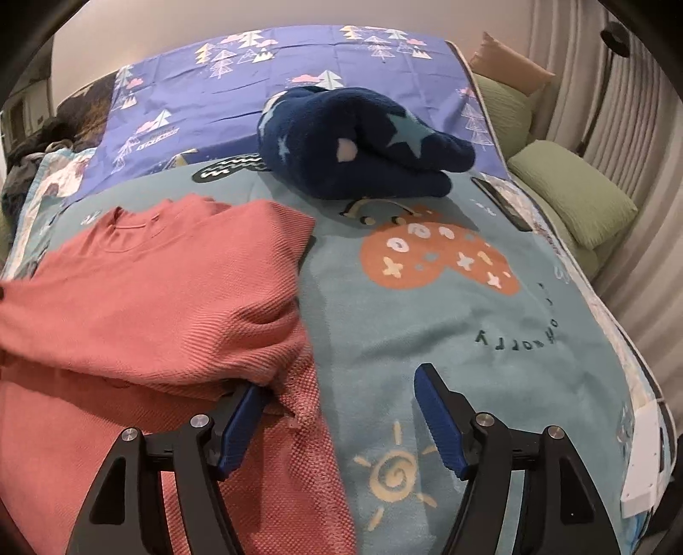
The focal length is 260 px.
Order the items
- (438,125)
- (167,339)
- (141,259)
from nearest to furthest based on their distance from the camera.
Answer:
(167,339) → (141,259) → (438,125)

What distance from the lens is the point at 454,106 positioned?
2.183 ft

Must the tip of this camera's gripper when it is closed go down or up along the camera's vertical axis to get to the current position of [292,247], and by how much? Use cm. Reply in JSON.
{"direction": "up", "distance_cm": 7.2}

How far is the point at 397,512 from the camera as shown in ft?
0.289

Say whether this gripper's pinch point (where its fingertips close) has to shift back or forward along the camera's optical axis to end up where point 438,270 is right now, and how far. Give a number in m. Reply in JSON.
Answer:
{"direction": "forward", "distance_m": 0.065}

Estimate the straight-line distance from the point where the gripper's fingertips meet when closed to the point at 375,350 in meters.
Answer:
0.024

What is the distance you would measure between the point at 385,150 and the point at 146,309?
0.237 meters

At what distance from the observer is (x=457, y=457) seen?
0.065m

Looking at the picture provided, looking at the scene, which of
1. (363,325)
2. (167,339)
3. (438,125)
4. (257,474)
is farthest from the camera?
(438,125)

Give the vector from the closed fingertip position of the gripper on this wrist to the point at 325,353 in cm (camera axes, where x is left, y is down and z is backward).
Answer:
(1.1, -0.9, -1.1)

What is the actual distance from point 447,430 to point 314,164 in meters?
0.215

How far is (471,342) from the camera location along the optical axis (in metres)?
0.152

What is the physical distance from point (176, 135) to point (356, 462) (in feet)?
2.763

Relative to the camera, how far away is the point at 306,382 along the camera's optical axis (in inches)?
4.49

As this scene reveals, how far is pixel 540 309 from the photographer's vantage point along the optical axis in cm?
18.8

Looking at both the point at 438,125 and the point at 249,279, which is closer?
the point at 249,279

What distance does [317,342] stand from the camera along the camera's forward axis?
14.4cm

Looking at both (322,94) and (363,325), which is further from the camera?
(322,94)

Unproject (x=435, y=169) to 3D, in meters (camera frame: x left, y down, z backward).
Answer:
(-0.101, -0.144, -0.250)

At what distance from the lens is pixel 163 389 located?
0.101m

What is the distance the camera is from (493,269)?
20.9 centimetres

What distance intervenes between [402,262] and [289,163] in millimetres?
137

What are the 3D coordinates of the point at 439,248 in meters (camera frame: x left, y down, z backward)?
(-0.083, -0.045, -0.212)

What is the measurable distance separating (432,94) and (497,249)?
805 millimetres

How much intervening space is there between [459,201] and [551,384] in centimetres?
25.9

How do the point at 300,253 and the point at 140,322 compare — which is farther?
the point at 300,253

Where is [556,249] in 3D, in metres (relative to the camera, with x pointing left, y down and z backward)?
(-0.450, -0.110, -0.413)
